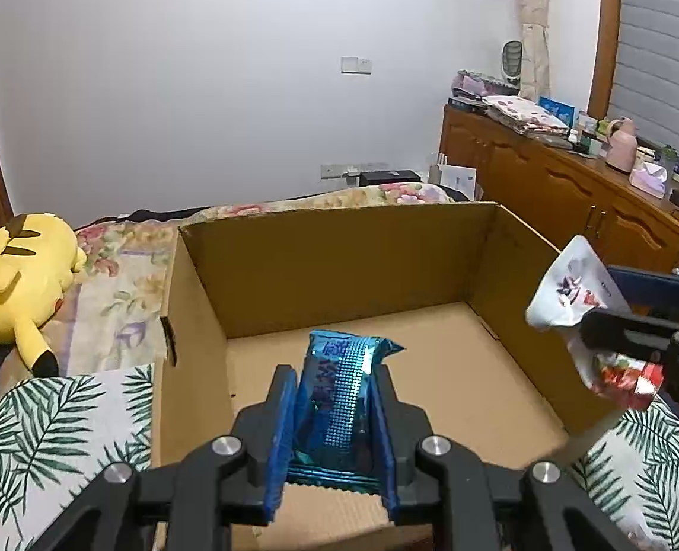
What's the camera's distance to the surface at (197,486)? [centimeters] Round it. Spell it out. six centimetres
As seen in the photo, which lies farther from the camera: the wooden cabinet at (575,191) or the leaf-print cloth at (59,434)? the wooden cabinet
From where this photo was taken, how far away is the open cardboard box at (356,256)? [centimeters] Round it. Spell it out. thirty-two centimetres
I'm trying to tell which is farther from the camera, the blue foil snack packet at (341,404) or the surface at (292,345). the surface at (292,345)
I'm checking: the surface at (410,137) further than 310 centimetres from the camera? no
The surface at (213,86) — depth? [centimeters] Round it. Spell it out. one hundred fifty centimetres
